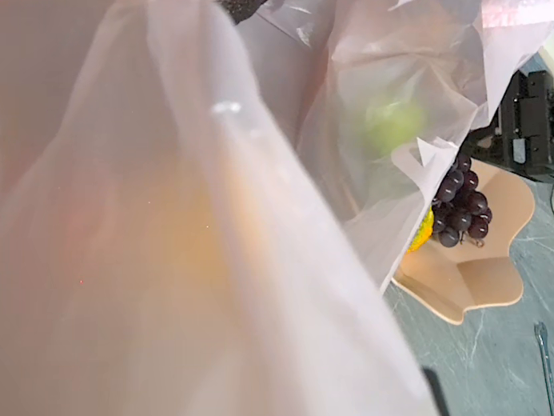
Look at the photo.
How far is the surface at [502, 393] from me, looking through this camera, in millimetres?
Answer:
486mm
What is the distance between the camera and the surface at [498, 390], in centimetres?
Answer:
48.6cm
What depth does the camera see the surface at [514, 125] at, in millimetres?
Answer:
354mm
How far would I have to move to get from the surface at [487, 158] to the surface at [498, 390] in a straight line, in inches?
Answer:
8.8in
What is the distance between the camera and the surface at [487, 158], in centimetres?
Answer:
37.0cm
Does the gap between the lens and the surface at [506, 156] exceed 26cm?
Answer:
yes
